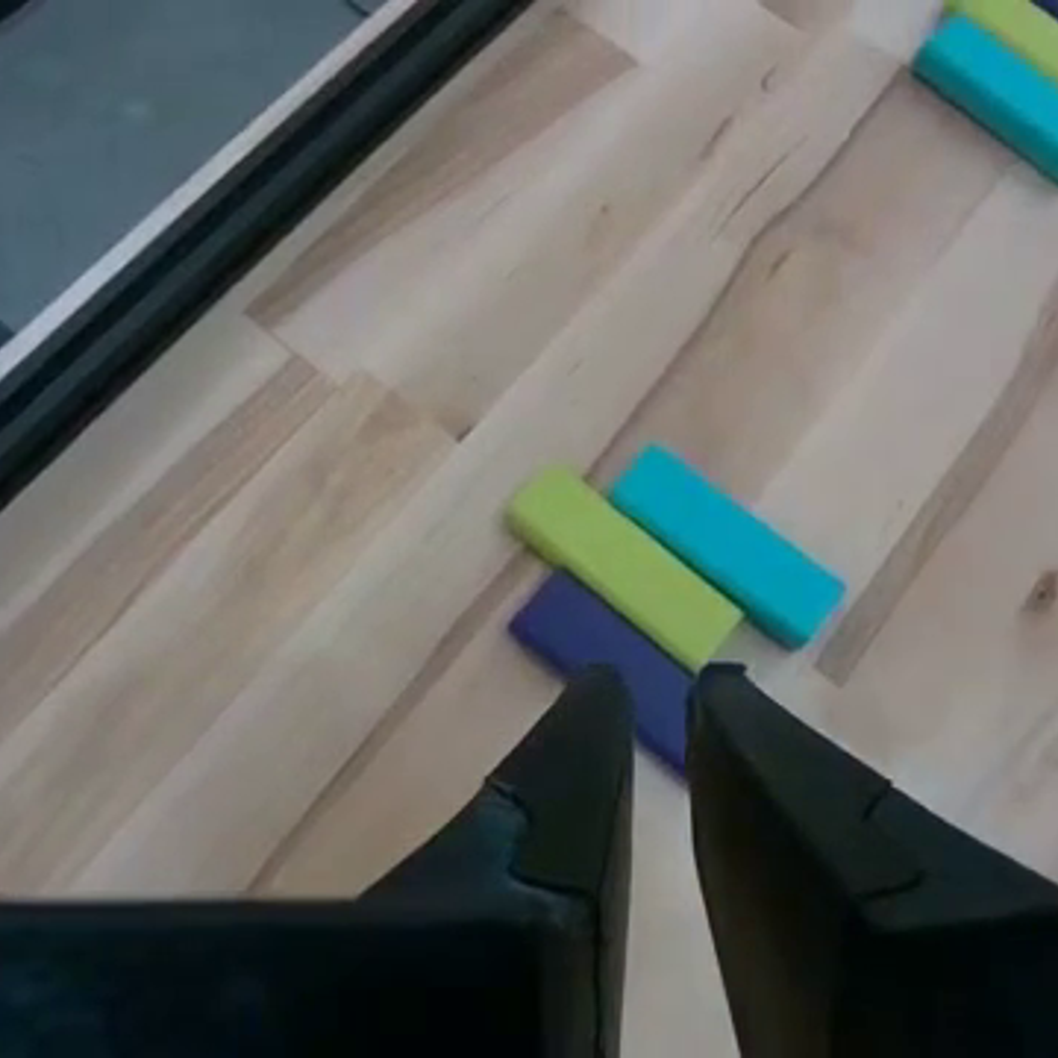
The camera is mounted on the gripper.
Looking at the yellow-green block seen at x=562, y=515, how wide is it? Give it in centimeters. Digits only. 2.3
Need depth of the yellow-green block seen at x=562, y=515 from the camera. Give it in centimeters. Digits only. 29.3
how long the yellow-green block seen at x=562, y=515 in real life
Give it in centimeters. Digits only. 7.7
